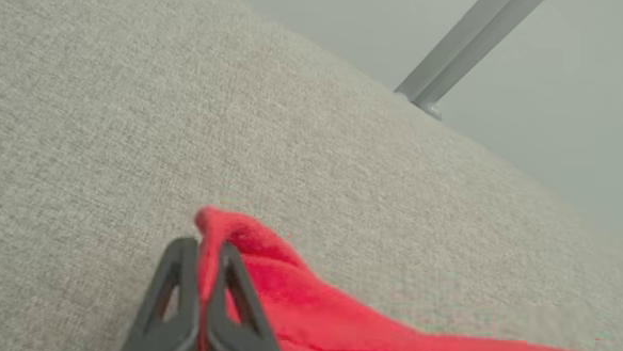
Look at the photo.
Prompt: Between the spot at pixel (x=447, y=210) and the spot at pixel (x=357, y=214), how far is it? Measure in cm.
Response: 7 centimeters

Prompt: Is the spot at pixel (x=221, y=186) more remote from the camera than the spot at pixel (x=221, y=24)? Write 1 for yes and 0 for no.
Response: 0

Prompt: Can you tell how far the spot at pixel (x=447, y=210) is from the camera? Measure in cm.
Response: 28 centimeters

Prompt: I want to know how far the spot at pixel (x=35, y=97) is from the camera. Measure in cm.
Response: 17 centimeters

Prompt: what depth is the spot at pixel (x=421, y=229) at
Measure in cm.
Response: 25 centimeters

Prompt: From the camera, how far is the spot at pixel (x=11, y=299)? Measure in cm.
Response: 12 centimeters

